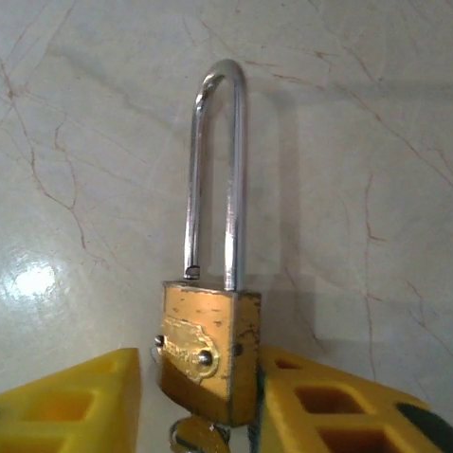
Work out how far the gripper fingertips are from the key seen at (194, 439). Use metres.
0.016 metres
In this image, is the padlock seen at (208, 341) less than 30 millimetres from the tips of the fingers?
yes
